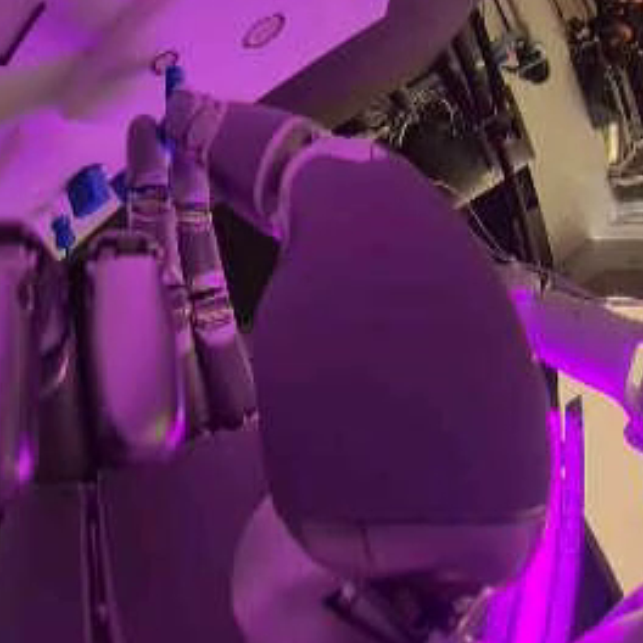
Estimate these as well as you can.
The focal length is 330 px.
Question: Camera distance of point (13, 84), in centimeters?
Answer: 6.0 cm

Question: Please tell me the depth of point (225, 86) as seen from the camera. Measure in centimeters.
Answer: 16.3 cm

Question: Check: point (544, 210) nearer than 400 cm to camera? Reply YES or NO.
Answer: YES

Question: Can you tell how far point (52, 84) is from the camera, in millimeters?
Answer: 74 mm

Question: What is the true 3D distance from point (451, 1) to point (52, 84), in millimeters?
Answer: 346 mm

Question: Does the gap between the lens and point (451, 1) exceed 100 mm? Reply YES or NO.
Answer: YES

